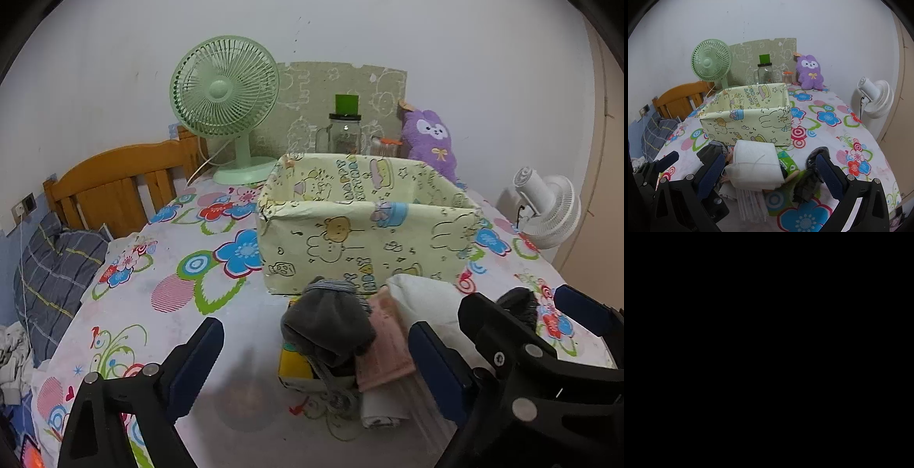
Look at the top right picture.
What's the distance from my viewpoint to the spot at (726, 48)? Answer: The camera is 36.9 centimeters from the spot at (726, 48).
In this image, is the folded white cloth at (757, 164) over 6 centimeters away from the camera? Answer: Yep
From where this photo was taken, how far away is the crumpled black bag at (808, 182)? Answer: 13.0 centimeters.
